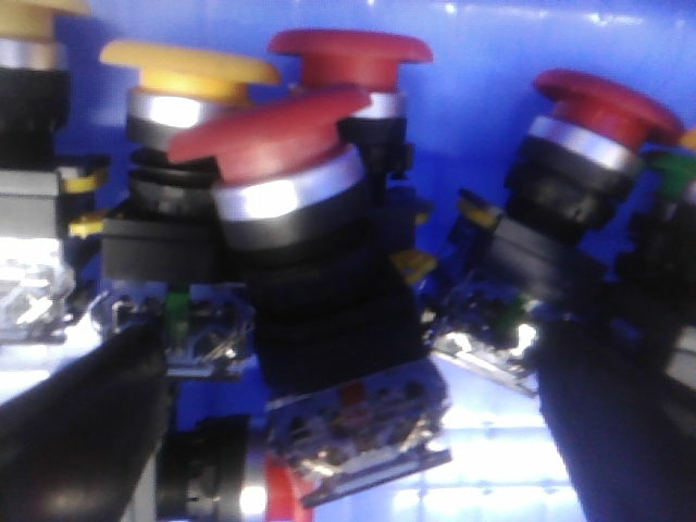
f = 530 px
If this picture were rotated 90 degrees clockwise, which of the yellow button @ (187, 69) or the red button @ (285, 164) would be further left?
the red button

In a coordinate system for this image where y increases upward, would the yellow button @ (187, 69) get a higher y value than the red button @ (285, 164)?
yes

